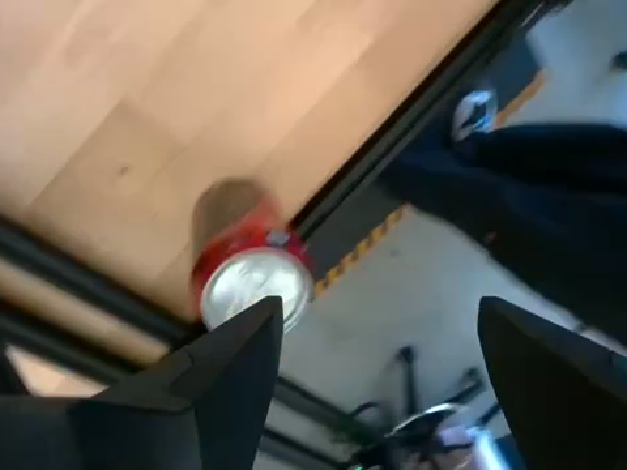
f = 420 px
Horizontally, the red cola can at pixel column 251, row 260 is offset from the gripper to the left.
Depth-wise, along the approach, the red cola can at pixel column 251, row 260 lies in front of the fingers by 3.9 inches.
